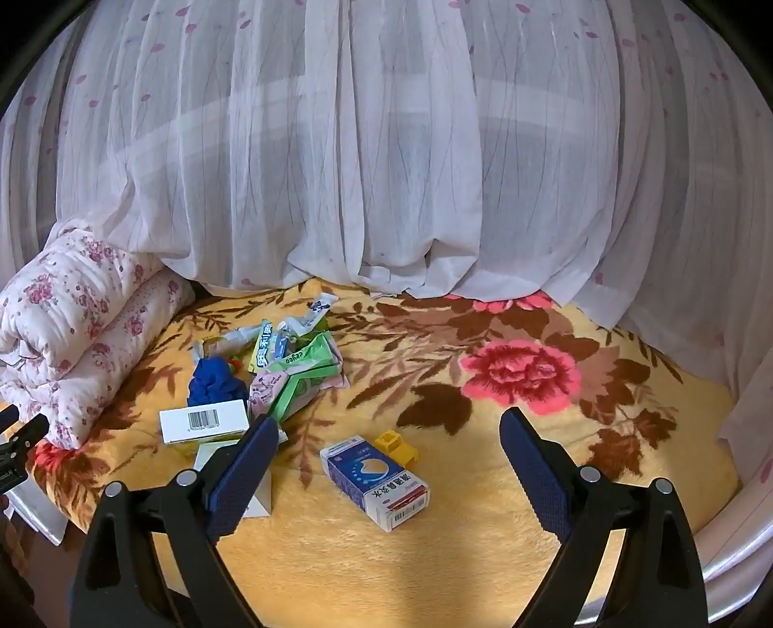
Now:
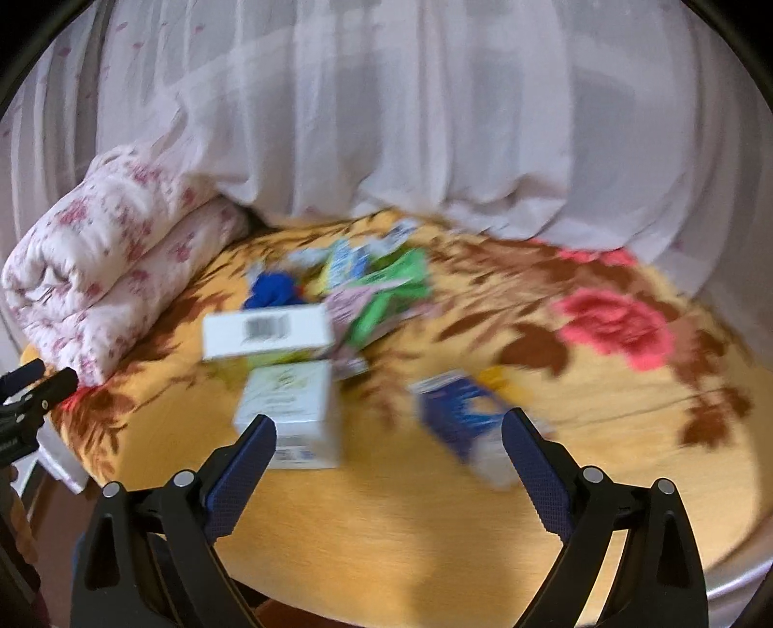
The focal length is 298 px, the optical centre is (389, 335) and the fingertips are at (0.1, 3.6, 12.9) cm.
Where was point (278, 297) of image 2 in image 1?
[215, 381]
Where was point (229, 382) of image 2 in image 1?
[184, 452]
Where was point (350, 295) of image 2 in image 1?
[269, 379]
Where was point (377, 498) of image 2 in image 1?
[297, 537]
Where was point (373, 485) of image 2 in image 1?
[294, 528]
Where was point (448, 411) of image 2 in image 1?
[348, 471]
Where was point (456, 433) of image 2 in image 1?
[353, 488]
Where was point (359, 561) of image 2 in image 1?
[289, 584]
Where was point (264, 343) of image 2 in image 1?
[203, 430]
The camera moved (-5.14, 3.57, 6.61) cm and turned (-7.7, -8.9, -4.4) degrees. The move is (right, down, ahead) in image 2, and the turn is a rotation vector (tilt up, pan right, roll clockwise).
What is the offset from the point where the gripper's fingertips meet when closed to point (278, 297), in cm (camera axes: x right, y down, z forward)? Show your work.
In image 1: (215, 381)
Lens distortion: too large to triangulate
Depth by eye ≈ 29.5 cm
Right of the camera ≈ -11.7 cm
Down from the camera ≈ -3.9 cm
From the fingertips = (right, down, depth) - fingertips = (-11.7, -3.9, 29.5) - (0.1, 3.6, 12.9) = (-11.8, -7.5, 16.6) cm
Between the fingers? no
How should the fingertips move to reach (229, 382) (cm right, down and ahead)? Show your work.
In image 1: (184, 452)
Lens distortion: too large to triangulate
Depth by eye ≈ 28.6 cm
Right of the camera ≈ -17.3 cm
Down from the camera ≈ 5.2 cm
From the fingertips = (right, down, depth) - fingertips = (-17.3, 5.2, 28.6) - (0.1, 3.6, 12.9) = (-17.4, 1.6, 15.7) cm
Between the fingers? no
